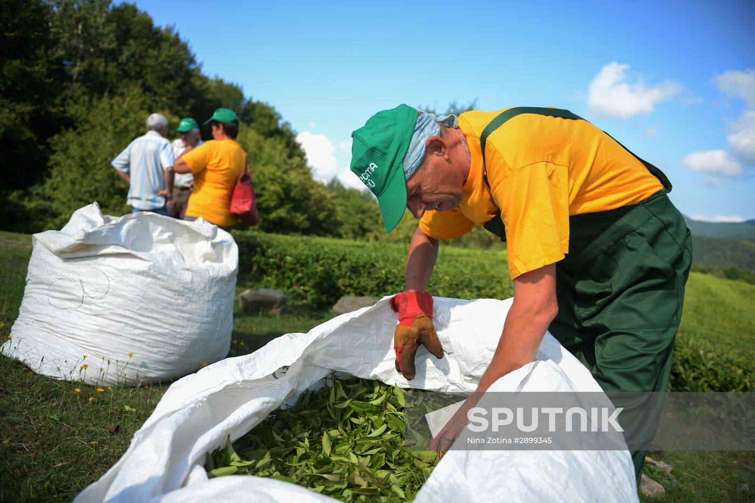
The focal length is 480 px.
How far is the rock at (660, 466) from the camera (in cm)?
307.4
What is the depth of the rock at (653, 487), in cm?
270.9
